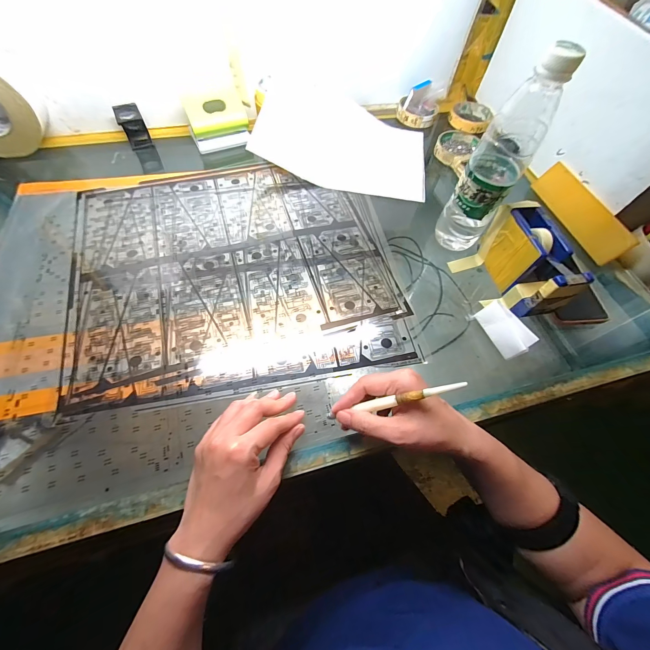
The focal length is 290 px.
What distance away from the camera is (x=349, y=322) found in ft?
1.217

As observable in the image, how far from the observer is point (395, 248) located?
25.31 inches

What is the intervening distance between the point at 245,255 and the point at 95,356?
0.217 m

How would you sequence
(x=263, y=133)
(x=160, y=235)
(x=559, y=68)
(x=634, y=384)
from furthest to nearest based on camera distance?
(x=634, y=384) → (x=263, y=133) → (x=160, y=235) → (x=559, y=68)

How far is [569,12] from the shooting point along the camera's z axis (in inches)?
17.64

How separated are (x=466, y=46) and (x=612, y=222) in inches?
19.15

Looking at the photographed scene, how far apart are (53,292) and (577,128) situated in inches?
31.49

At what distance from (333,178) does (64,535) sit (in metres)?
0.564

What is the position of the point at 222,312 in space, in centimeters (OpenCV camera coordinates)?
(-12.9, -1.6, 36.8)

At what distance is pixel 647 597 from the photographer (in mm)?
228

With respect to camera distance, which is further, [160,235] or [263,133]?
[263,133]

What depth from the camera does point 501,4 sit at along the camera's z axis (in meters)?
0.548

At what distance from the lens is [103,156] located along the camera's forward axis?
568mm

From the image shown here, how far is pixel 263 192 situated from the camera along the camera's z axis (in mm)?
484

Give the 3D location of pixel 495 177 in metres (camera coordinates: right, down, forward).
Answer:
(0.229, -0.198, 0.391)

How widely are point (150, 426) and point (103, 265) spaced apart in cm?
24.1

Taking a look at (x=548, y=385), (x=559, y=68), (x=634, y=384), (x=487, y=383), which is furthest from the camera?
(x=634, y=384)

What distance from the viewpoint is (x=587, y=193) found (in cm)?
46.6

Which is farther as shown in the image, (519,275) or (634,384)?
(634,384)

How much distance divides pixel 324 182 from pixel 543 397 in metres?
0.447

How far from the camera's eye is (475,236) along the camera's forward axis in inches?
17.45

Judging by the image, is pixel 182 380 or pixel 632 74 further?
pixel 632 74

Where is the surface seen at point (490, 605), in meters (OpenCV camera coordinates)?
(0.130, 0.221, 0.229)
